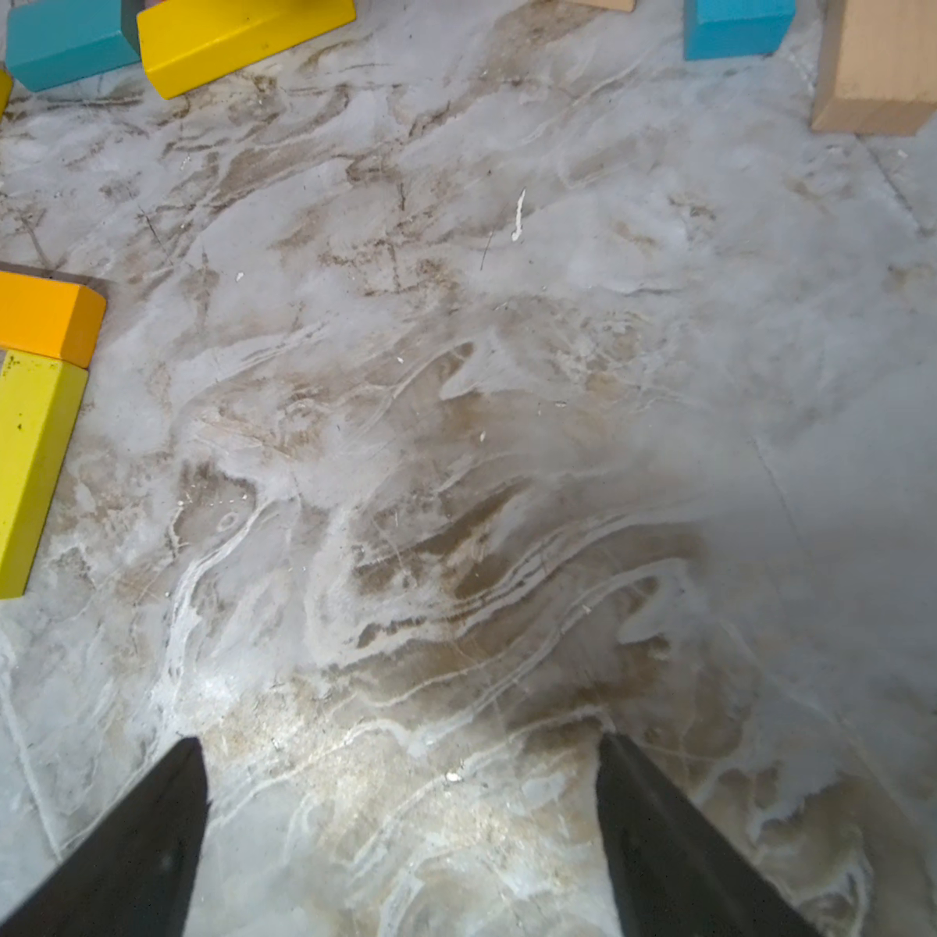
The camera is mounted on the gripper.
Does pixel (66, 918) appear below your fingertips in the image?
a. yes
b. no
a. yes
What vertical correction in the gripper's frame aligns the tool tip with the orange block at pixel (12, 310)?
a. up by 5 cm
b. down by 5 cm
a. up by 5 cm
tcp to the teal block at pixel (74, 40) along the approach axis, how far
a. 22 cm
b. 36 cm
a. 22 cm
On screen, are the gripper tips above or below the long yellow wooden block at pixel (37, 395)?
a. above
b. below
b. below
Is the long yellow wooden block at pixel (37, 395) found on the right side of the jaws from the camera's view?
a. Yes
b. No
b. No
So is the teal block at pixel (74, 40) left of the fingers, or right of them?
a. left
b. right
a. left
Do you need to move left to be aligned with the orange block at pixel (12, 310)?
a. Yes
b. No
a. Yes
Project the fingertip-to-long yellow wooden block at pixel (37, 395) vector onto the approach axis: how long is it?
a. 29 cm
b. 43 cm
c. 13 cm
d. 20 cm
c. 13 cm
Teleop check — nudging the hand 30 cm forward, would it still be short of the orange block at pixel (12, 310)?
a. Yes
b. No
b. No
